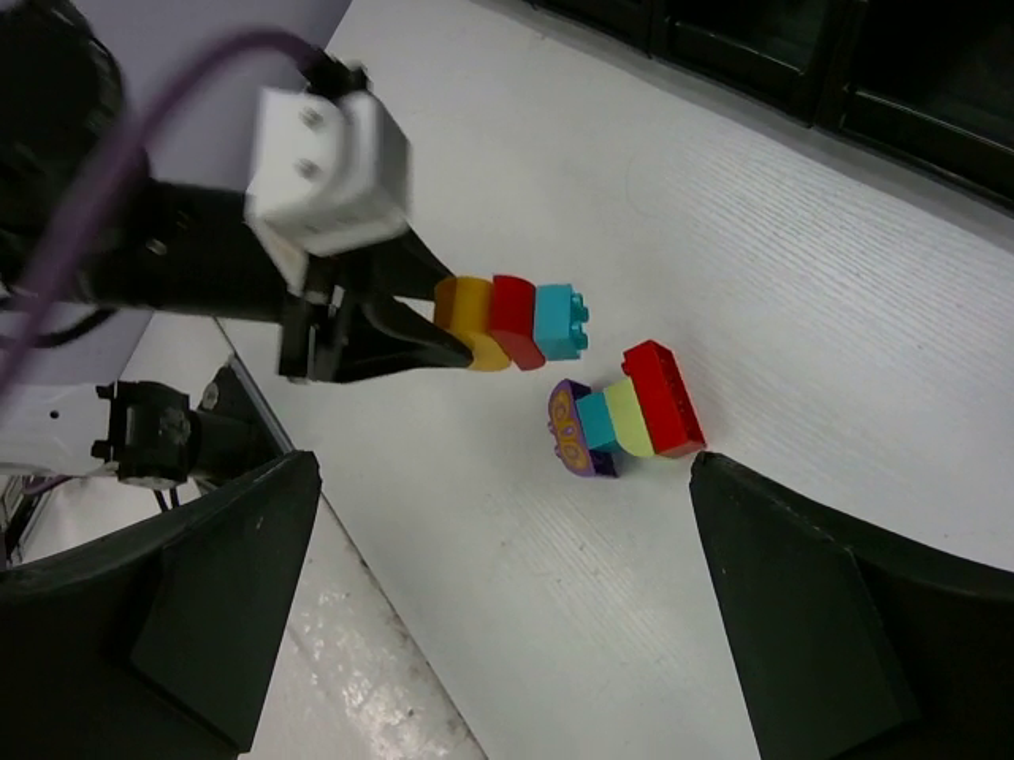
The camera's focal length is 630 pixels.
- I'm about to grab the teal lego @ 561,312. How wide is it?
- 25 millimeters
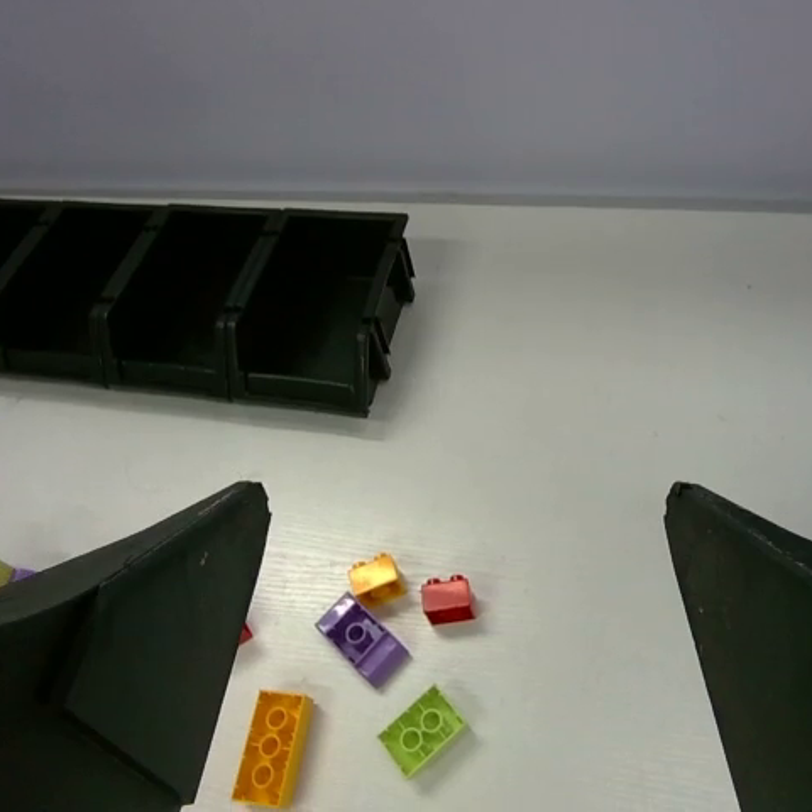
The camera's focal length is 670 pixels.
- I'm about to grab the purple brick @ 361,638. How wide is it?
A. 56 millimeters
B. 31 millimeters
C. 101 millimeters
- B. 31 millimeters
